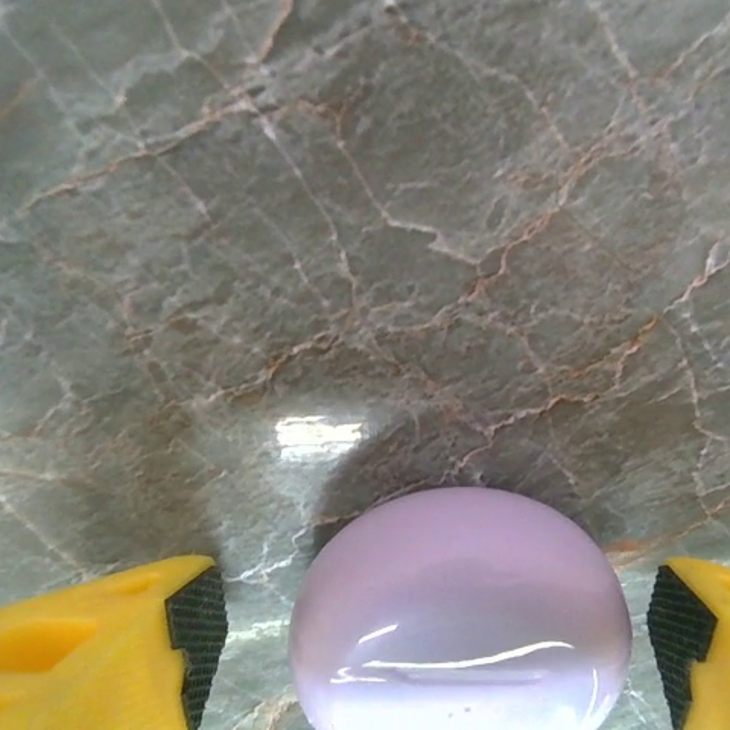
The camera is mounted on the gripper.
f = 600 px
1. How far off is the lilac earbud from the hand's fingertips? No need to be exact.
I estimate 2 cm.
